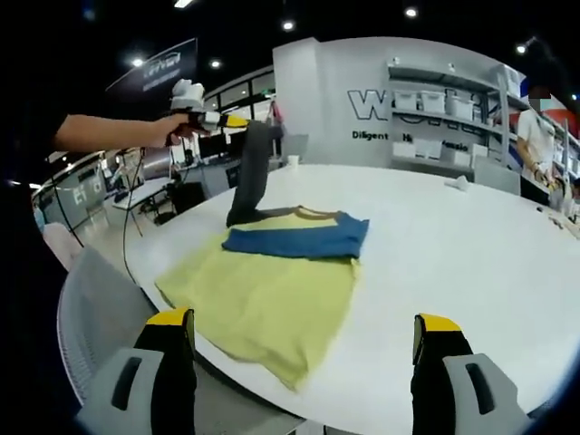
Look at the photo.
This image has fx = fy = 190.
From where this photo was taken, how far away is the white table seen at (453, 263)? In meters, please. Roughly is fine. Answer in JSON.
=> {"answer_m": 0.29}
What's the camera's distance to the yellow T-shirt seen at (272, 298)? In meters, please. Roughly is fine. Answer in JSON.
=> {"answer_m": 0.28}
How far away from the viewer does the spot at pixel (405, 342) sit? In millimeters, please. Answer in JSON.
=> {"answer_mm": 182}
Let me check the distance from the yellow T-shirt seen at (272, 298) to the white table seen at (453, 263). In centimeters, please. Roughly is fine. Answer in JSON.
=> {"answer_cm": 35}
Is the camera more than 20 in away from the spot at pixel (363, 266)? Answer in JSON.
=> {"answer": false}
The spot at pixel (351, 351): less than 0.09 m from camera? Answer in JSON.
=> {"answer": false}
